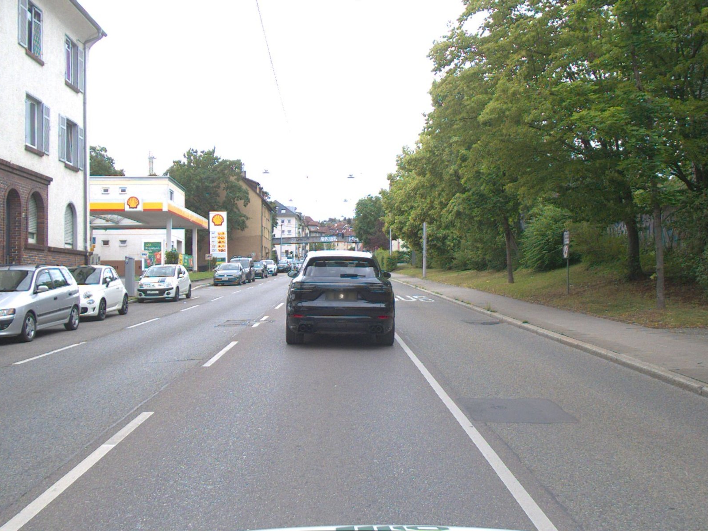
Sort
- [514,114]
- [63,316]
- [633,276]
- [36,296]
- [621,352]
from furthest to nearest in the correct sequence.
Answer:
[633,276]
[514,114]
[63,316]
[36,296]
[621,352]

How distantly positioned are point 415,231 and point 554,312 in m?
38.7

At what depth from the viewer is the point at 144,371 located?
9956mm

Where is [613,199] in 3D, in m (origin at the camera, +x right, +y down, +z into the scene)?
(8.33, -2.01, 22.93)

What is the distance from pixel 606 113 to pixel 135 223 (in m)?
55.1

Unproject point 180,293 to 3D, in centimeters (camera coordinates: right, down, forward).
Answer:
(-716, 110, 2953)

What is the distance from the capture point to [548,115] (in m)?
19.2

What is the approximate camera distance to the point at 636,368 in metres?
10.3

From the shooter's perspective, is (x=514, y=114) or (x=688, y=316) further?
(x=514, y=114)

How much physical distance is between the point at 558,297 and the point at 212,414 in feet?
57.0

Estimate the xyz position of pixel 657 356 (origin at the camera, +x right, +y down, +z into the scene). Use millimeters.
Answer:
(4510, 1286, 10620)

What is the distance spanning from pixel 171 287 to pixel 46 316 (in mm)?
13437

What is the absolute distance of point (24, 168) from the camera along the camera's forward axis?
23.5 metres

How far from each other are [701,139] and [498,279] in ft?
57.0

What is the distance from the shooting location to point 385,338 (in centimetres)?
1235

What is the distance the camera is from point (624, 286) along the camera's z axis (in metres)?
22.1

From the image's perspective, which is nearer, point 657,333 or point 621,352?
point 621,352

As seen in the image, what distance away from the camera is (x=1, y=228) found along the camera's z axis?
22046 millimetres

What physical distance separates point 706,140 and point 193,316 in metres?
13.9

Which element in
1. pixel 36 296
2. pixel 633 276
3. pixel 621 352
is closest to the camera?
pixel 621 352

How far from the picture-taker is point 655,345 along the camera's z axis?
11.8 meters

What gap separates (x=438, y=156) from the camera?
42.5m

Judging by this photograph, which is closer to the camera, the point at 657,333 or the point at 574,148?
the point at 657,333
